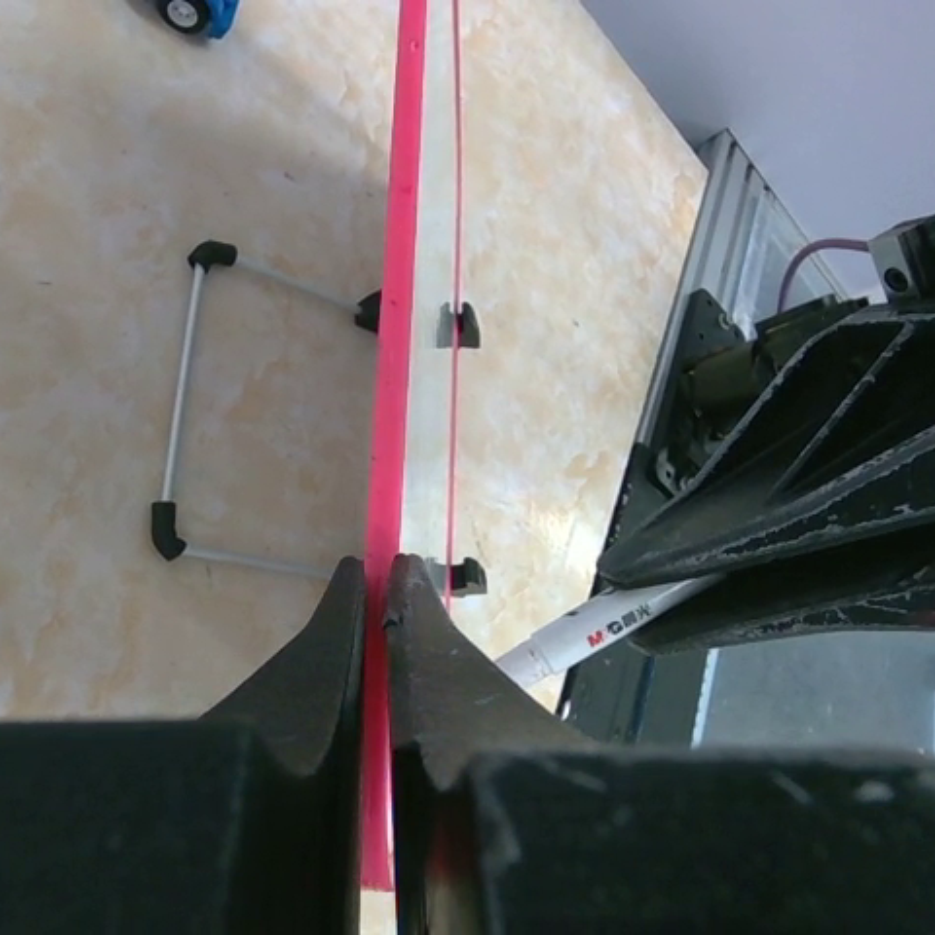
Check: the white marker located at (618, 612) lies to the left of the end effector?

no

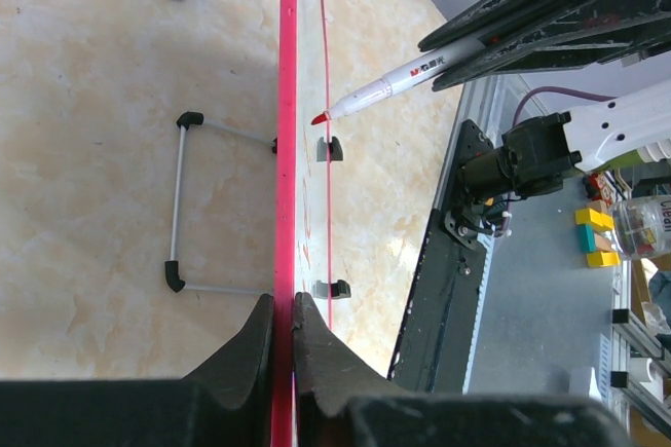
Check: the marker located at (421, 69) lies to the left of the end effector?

no

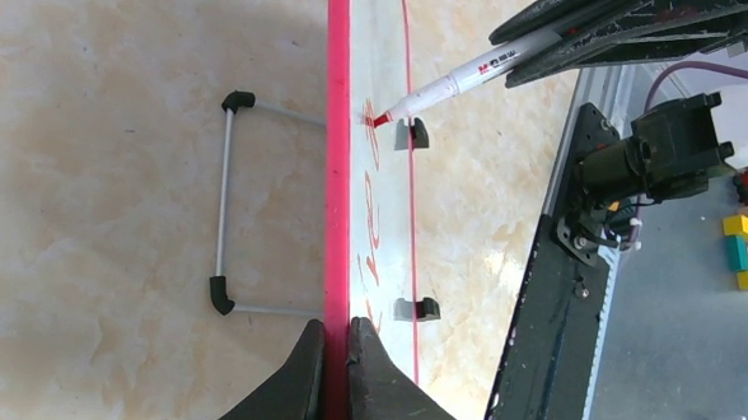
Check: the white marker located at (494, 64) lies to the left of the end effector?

no

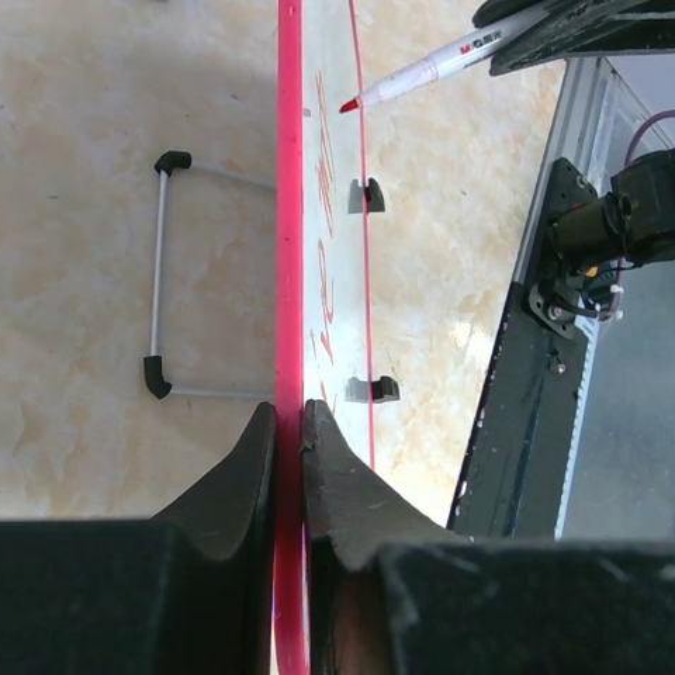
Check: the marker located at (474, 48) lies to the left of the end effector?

no

